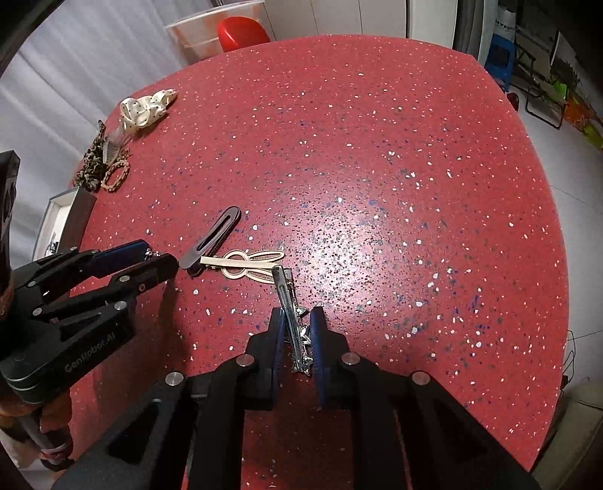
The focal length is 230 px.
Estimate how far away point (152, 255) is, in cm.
16.8
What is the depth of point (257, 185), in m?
0.164
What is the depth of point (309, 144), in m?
0.165
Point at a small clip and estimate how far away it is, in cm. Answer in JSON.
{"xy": [208, 245], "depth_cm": 15.1}
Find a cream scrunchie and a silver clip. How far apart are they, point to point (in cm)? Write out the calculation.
Cream scrunchie: at (139, 113), depth ~ 20.6 cm
Silver clip: at (283, 278), depth ~ 13.2 cm
Offset in the image plane ~ 28.0 cm
Depth offset = 20.6 - 13.2 = 7.4 cm
Distance = sqrt(offset in the image plane**2 + depth offset**2) = sqrt(28.0**2 + 7.4**2) = 29.0 cm
